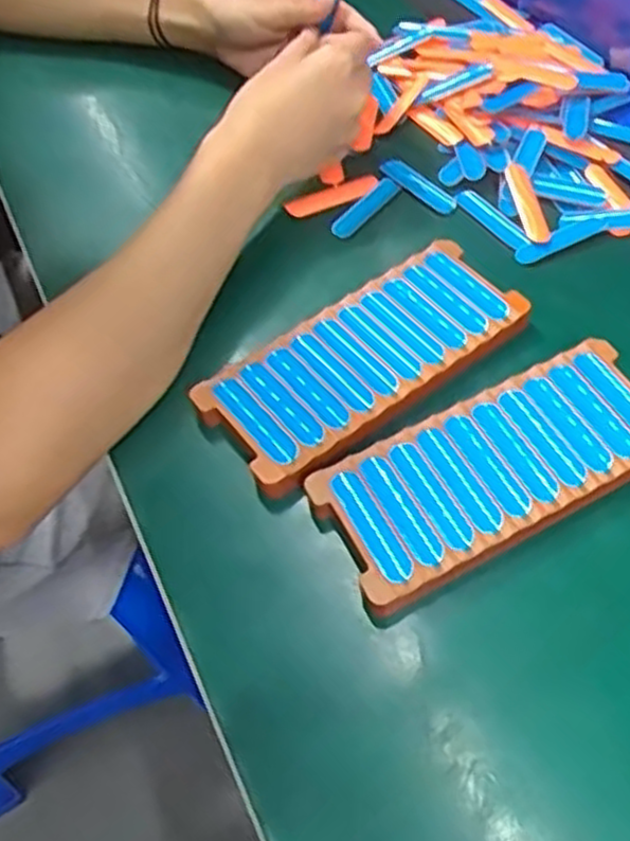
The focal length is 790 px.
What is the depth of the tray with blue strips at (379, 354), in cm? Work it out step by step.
Edges: (254, 479), (520, 293)
True size ≈ 17.4 cm
Size in the image = √((520 − 254)² + (479 − 293)²) = 325 px
Depth = focal length × true size / size in the image = 790 × 17.4 / 325 = 42.3 cm
